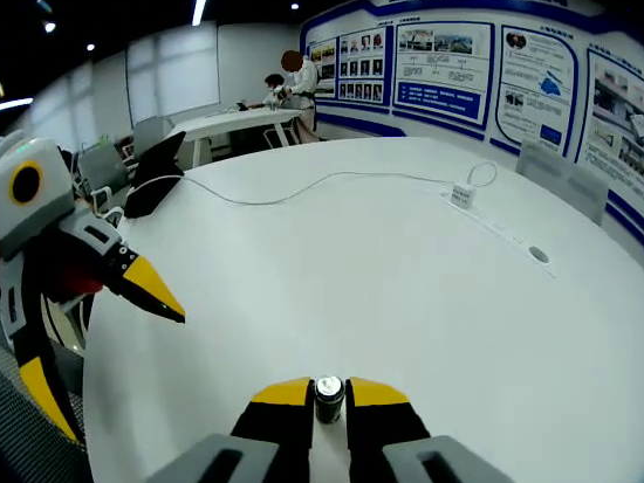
Prompt: Say the depth of the spot at pixel (x=343, y=374). (in cm) Reply in plain English.
Response: Its depth is about 15.9 cm.

Prompt: If I drew a straight line from the spot at pixel (x=166, y=114) to the spot at pixel (x=226, y=69), how long would it be in cm? Reply in plain English.
Response: The distance is about 123.4 cm.

Prompt: How far is the spot at pixel (x=436, y=222) from where the picture was taken in cm? Reply in plain English.
Response: 34.0 cm.

Prompt: How far does the spot at pixel (x=381, y=247) lie from the point of view of this shot in cm? Reply in plain English.
Response: It's roughly 28.8 cm from the lens.

Prompt: How much extra distance from the camera does the spot at pixel (x=226, y=69) have compared with the spot at pixel (x=364, y=150) in cm? Reply in plain English.
Response: Close to 255.0 cm.

Prompt: The spot at pixel (x=166, y=114): less than 560 cm from camera? Answer yes or no.
Response: yes

Prompt: Guess how far the spot at pixel (x=158, y=129) is from the lens. (in cm) Reply in plain English.
Response: 207.1 cm, roughly.

Prompt: How far off is the spot at pixel (x=436, y=222) from the spot at pixel (x=381, y=247) in cm? Reply in plain English.
Response: My estimate is 11.8 cm.

